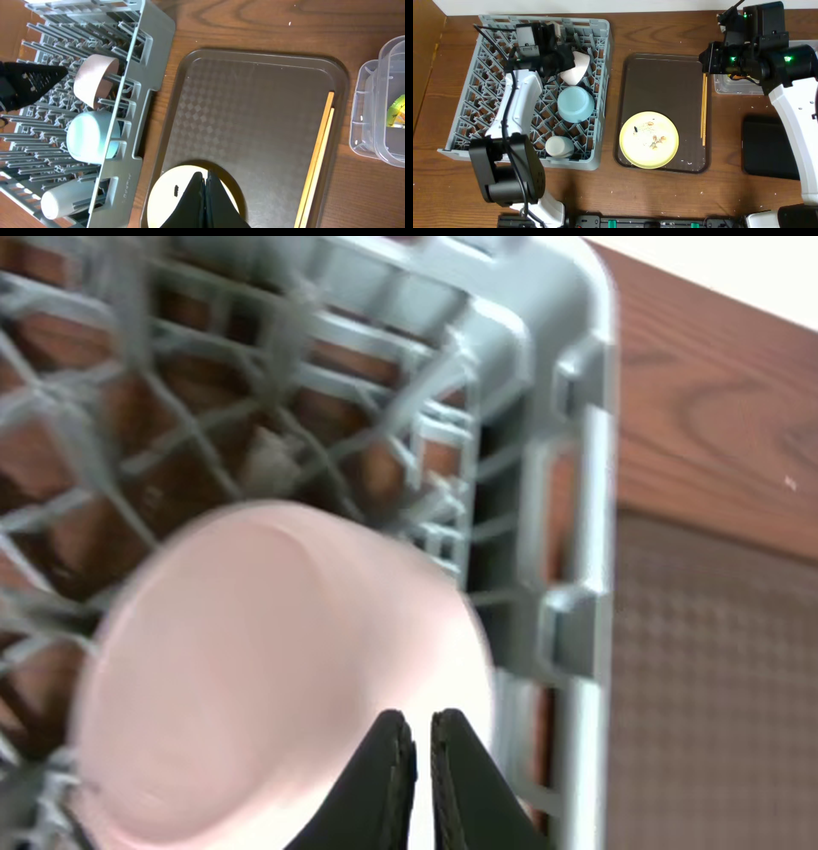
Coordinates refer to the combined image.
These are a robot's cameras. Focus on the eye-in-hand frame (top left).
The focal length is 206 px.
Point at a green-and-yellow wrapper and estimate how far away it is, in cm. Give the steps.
Location: (399, 109)
Endpoints: (395, 100), (395, 127)
Size in pixels = 127 - 100 = 27 px
Actual size ≈ 3.4 cm
Distance = focal length * actual size / size in pixels = 206 * 3.4 / 27 = 25.9 cm
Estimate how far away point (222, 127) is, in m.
0.38
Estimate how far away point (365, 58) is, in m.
0.30
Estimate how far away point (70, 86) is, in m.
0.57
